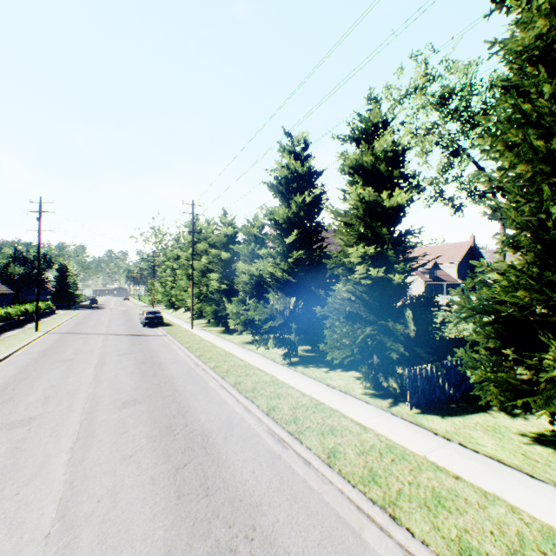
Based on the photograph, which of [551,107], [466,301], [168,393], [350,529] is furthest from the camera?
[168,393]

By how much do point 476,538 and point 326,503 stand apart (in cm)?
216

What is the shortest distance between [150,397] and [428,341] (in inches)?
384

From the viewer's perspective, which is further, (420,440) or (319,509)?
(420,440)

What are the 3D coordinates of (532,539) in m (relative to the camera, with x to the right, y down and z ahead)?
(3.58, 3.69, 3.92)

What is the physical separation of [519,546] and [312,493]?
117 inches

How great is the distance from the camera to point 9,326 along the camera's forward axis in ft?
86.0

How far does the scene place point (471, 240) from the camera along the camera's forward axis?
5250 cm

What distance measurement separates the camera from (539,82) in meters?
5.53

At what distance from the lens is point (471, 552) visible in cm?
373

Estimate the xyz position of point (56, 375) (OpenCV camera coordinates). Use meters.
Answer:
(-9.57, 4.21, 11.98)

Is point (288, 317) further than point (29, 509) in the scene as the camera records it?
Yes

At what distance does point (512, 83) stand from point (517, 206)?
9.94ft

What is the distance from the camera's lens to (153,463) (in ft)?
19.2

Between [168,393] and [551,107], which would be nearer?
[551,107]

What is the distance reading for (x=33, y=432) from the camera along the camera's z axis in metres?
7.19

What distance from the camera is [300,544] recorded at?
157 inches

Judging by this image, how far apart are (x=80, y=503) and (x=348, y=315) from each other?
9.11 m

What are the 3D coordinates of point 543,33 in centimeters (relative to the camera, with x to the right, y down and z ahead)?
(552, -509, 579)

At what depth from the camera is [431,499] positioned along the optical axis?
467 centimetres

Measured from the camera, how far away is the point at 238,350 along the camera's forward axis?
16344 millimetres

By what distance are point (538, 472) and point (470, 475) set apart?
5.03 feet

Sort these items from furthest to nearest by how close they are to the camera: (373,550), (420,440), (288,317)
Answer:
(288,317) → (420,440) → (373,550)
